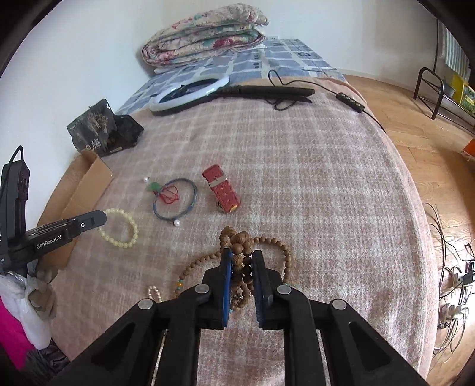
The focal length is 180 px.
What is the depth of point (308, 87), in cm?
35.4
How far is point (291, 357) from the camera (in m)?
0.04
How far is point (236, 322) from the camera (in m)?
0.16
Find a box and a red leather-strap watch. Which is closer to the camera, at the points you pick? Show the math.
Box: at (88, 177), depth ≈ 26.1 cm
Red leather-strap watch: at (215, 176), depth ≈ 18.8 cm
Depths: 18.8 < 26.1
Closer to the camera: red leather-strap watch
